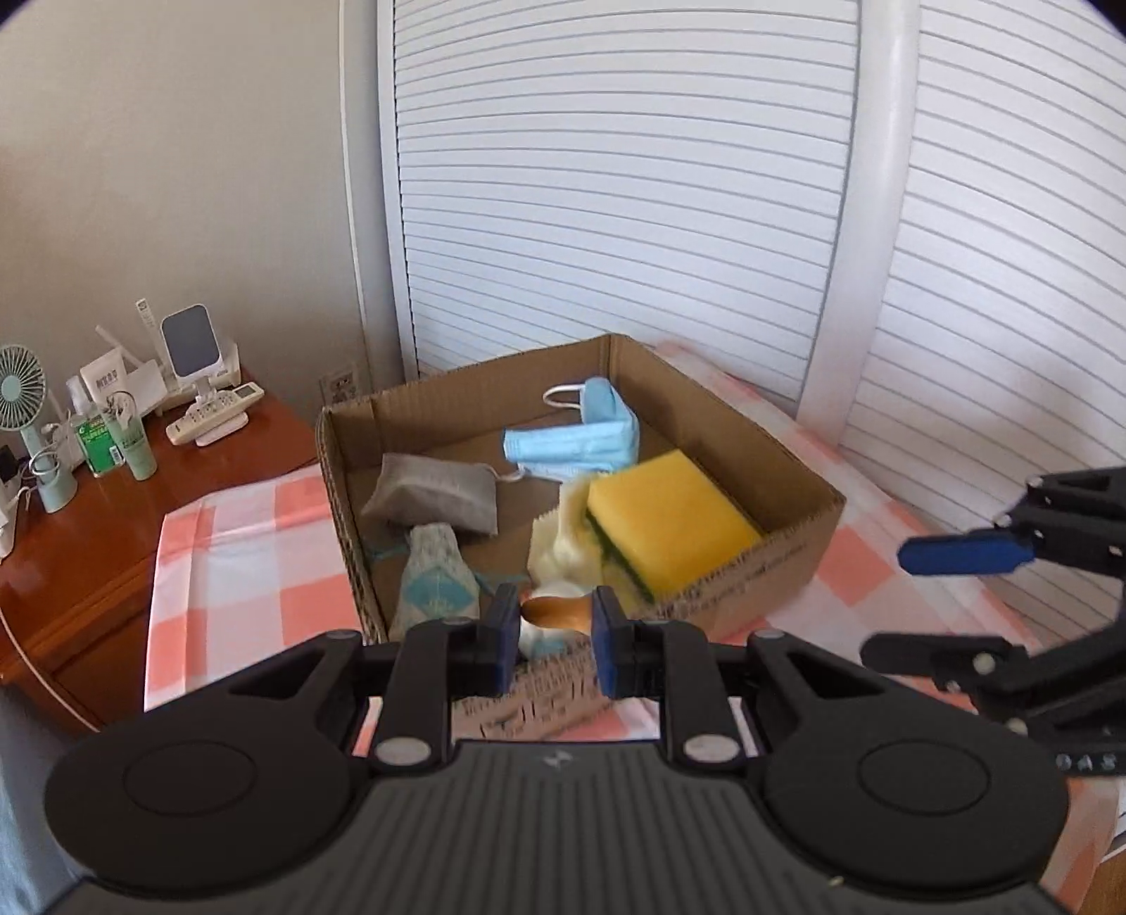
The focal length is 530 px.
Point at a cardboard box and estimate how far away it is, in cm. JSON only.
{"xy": [796, 557], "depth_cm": 26.0}
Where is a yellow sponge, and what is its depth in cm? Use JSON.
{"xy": [669, 521], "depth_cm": 29.1}
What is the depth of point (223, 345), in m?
0.67
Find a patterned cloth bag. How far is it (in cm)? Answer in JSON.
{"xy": [437, 585], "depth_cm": 26.4}
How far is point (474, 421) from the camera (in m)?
0.41
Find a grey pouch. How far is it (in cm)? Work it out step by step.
Pixel: (437, 493)
Opposite edges: (375, 486), (497, 501)
Size in pixels = √((497 - 375)² + (501 - 486)²) = 123 px
Actual size ≈ 7.8 cm
Distance from the camera = focal length × actual size / size in pixels = 530 × 7.8 / 123 = 33.6 cm
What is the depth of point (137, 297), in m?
0.58
